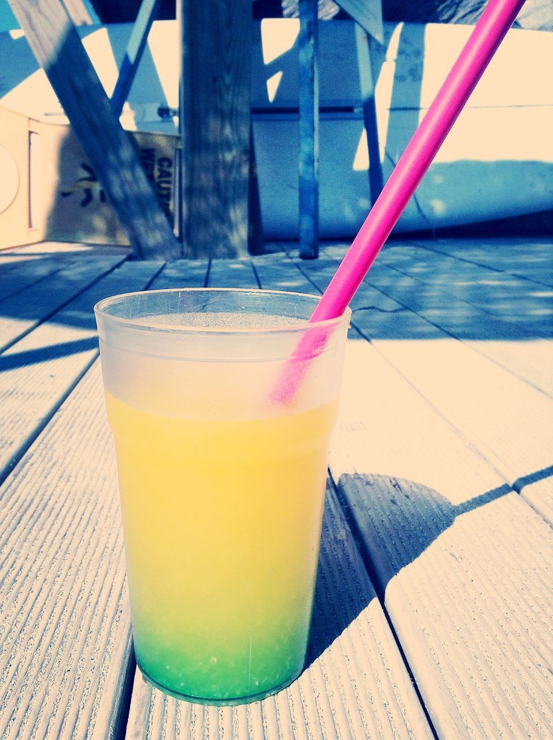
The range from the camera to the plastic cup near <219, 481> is 0.31 meters.
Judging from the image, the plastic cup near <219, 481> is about 0.13 meters long.
